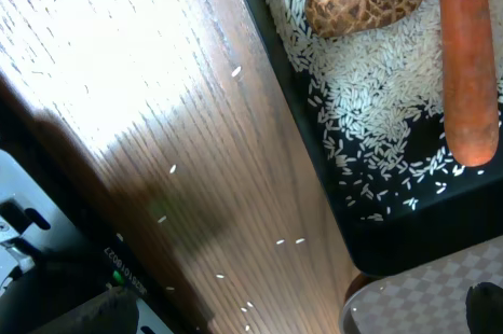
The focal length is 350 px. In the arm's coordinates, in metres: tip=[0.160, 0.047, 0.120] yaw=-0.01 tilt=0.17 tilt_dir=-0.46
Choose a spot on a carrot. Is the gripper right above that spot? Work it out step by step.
Carrot: at (471, 128)
Going straight down, the gripper lands at: (267, 124)
Error right in the picture ≈ 0.110 m
Error up in the picture ≈ 0.004 m
Picture right, in the arm's axes = (cos(yaw), sin(yaw)) = (cos(-0.01), sin(-0.01)) = (1.000, -0.010)
Picture up, in the arm's axes = (-sin(yaw), cos(yaw)) = (0.010, 1.000)
Move = error right × picture right + error up × picture up = 0.110 × (1.000, -0.010) + 0.004 × (0.010, 1.000) = (0.110, 0.003) m
New position = tip + move = (0.160, 0.047) + (0.110, 0.003) = (0.270, 0.050) m
Distance to move = √(0.110² + 0.003²) = 0.110 m
Lined up (within 0.02 m)? 0.110 ≥ 0.02, so no
